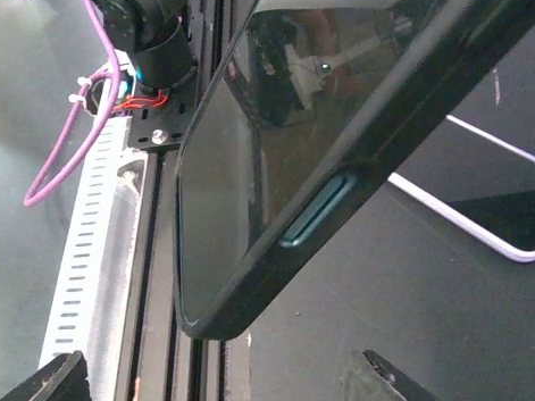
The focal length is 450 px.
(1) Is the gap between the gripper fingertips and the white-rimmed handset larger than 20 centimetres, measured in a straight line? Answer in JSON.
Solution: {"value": true}
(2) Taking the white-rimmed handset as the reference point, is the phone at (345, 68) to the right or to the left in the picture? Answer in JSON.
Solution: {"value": "left"}
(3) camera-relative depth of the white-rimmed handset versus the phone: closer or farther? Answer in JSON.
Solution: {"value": "farther"}
